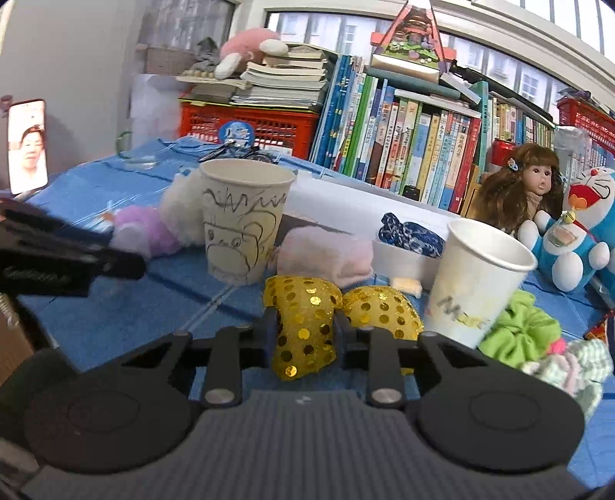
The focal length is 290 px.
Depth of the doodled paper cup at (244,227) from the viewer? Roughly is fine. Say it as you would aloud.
Twenty centimetres.
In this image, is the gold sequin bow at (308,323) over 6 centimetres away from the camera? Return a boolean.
True
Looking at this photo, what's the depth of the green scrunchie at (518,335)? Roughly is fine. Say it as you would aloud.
Seventeen centimetres.
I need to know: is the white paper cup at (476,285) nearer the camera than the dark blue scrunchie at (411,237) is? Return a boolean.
True
